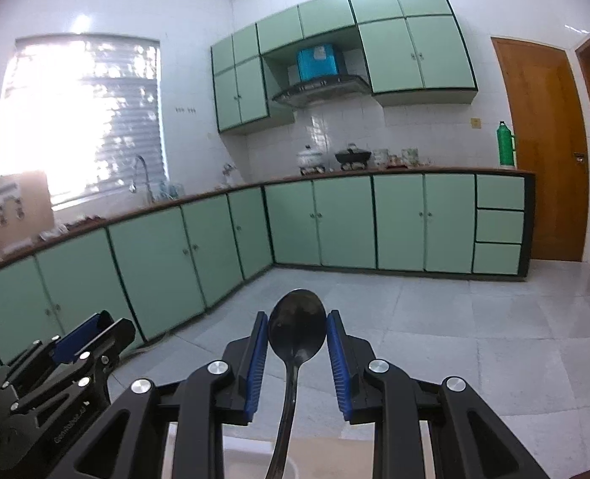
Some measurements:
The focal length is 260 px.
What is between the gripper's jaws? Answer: A metal spoon
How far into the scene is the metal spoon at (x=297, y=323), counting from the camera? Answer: Maybe 0.4 feet.
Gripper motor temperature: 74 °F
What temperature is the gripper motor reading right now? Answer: The gripper motor is reading 74 °F.
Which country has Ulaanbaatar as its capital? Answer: Mongolia
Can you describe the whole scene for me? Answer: This is a kitchen with pale green cabinets running along two walls, a dark countertop and a grey tiled floor. Bright light comes through a window with blinds on the left, and there is a brown wooden door on the right. Black gripper jaws with blue pads are in the foreground.
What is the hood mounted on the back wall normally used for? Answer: Drawing away cooking smoke and steam
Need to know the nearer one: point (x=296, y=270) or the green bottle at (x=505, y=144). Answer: The closer one is the green bottle at (x=505, y=144).
